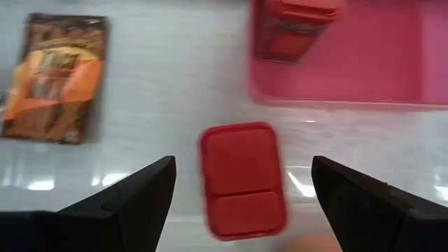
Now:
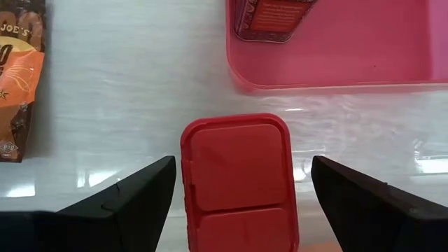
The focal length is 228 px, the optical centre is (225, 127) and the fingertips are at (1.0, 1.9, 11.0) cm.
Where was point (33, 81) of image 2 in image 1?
[93, 83]
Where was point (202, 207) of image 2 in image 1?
[215, 192]
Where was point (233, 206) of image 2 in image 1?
[240, 190]
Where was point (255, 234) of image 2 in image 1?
[254, 212]
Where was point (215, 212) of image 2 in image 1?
[224, 195]
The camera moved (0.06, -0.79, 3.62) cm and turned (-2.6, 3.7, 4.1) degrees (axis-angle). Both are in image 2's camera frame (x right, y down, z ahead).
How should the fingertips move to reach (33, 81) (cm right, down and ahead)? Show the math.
Same point in image 1: (93, 83)
Lens distortion: small
Without the rotation = (93, 83) rotated by (2.6, -3.7, -4.1) degrees = (68, 81)
Disparity in x = 68 - 33 = 35 px
Pixels from centre = 68 - 225 = -157 px
Depth = (focal length * move right - pixels from centre * move ahead) / disparity = (228 * 0.06 - (-157) * 3.62) / 35 = (13.68 - (-568.34)) / 35 = 582.02 / 35 = 16.6 cm
Right of the camera ≈ -14.2 cm
Down from the camera ≈ -3.4 cm
Offset = (right, down, depth) - fingertips = (-14.2, -3.4, 16.6) - (1.0, 1.9, 11.0) = (-15.2, -5.3, 5.6) cm
Would closing now pinch that exact spot? no
